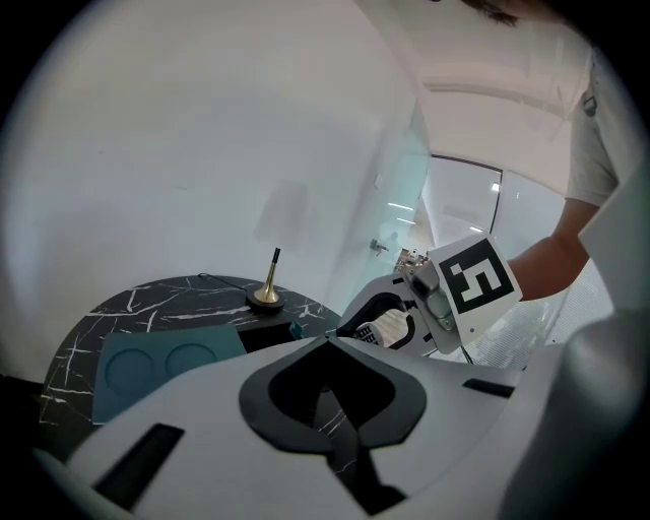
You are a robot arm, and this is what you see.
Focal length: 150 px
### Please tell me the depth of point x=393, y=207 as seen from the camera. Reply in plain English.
The estimated depth of point x=393, y=207 from the camera is 49.2 inches.

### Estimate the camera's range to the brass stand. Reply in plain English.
The brass stand sits 18.8 inches from the camera.

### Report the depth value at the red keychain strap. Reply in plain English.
I can't find the red keychain strap in this picture.

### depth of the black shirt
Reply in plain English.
I don't see a black shirt.

